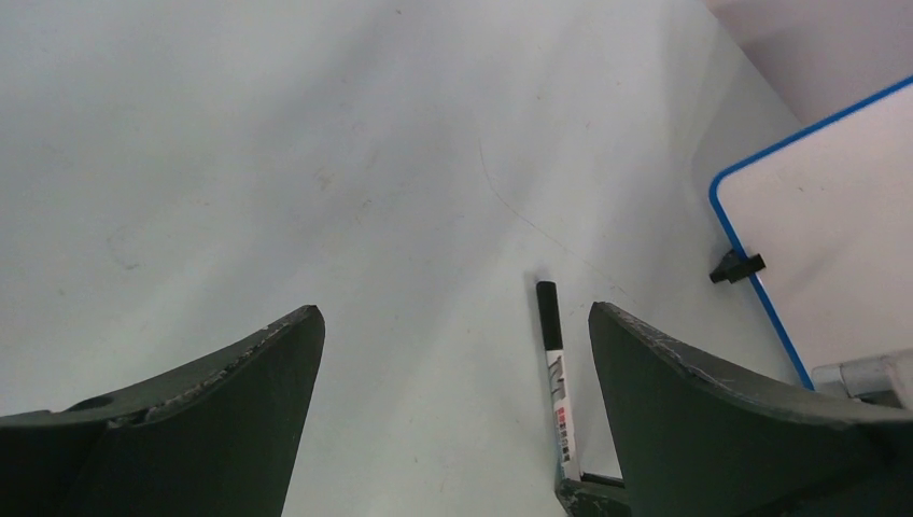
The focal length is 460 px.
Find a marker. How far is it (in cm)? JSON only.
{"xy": [546, 291], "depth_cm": 28.4}
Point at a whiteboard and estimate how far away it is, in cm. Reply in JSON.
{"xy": [810, 201], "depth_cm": 36.5}
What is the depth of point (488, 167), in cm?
29.2
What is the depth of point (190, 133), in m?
0.21
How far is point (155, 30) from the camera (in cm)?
20.9
